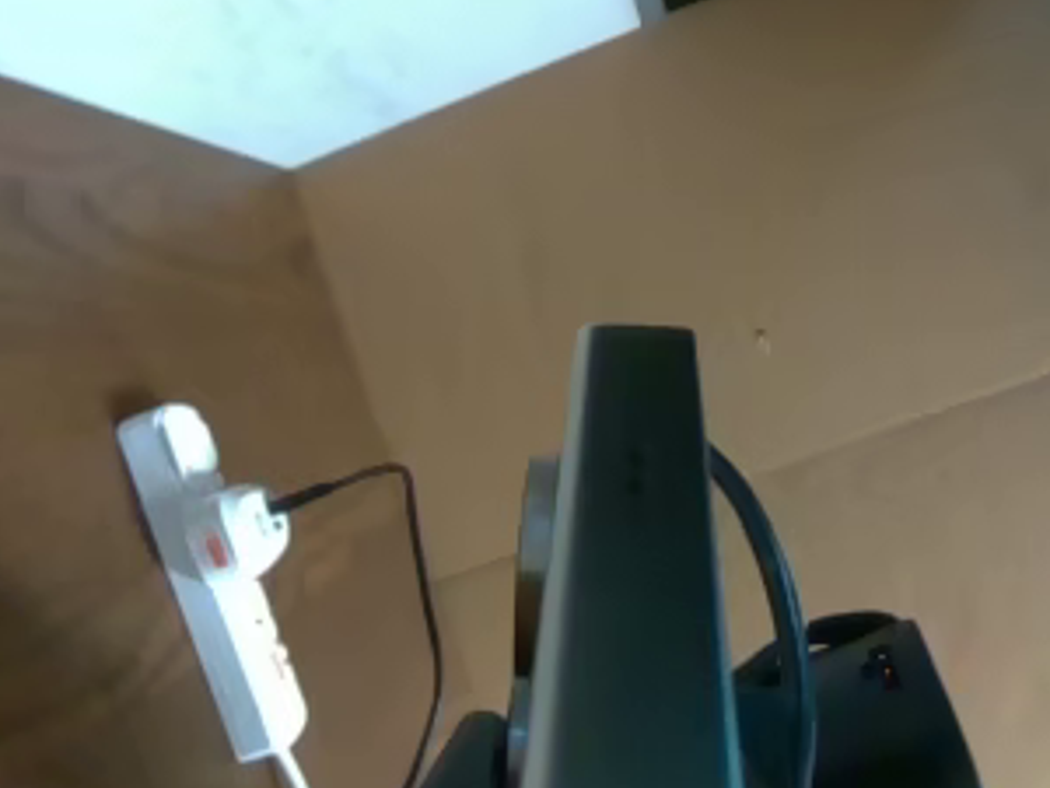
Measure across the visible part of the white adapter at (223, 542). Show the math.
True span ≈ 20.6 cm
Endpoints: (172, 409), (300, 738)
Apparent span = √((300 − 172)² + (738 − 409)²) = 353 px
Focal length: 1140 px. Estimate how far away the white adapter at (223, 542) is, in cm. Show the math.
Depth = focal length × true span / apparent span = 1140 × 20.6 / 353 = 66.5 cm
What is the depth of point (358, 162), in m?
1.059
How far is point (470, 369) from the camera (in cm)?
104.9
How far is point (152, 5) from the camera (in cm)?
62.6
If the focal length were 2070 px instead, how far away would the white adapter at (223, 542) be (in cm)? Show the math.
Depth = focal length × true span / apparent span = 2070 × 20.6 / 353 = 120.8 cm
